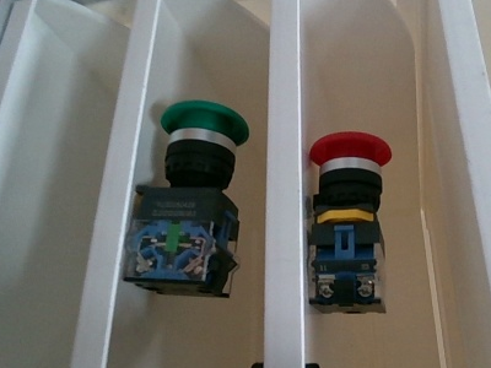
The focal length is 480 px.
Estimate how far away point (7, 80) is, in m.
0.213
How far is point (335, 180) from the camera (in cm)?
19.5
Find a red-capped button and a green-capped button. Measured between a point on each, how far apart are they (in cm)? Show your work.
Red-capped button: pixel (354, 144), depth: about 19.8 cm
Green-capped button: pixel (206, 114), depth: about 19.5 cm
Offset across the image: about 6.2 cm
Depth offset = 19.8 - 19.5 = 0.3 cm
Distance = sqrt(offset across the image^2 + depth offset^2) = sqrt(6.2^2 + 0.3^2) = 6.2 cm
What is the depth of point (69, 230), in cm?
23.7
